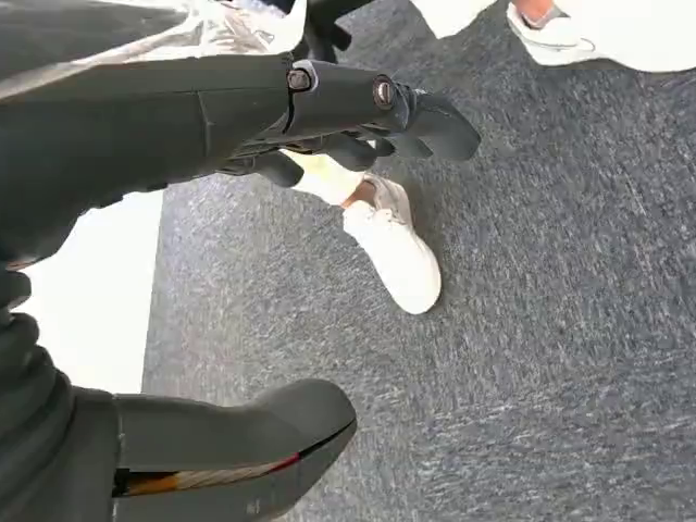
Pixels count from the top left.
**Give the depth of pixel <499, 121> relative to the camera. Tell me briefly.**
0.81 m or so.

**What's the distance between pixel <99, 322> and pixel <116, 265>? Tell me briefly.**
I get 0.21 m.

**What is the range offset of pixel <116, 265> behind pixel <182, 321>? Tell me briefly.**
I'd say 0.25 m.

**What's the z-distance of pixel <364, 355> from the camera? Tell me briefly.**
0.87 m or so.

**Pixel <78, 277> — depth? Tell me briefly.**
Pixel <78, 277> sits about 1.57 m away.

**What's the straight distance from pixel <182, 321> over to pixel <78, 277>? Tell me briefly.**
Straight line: 0.45 m.

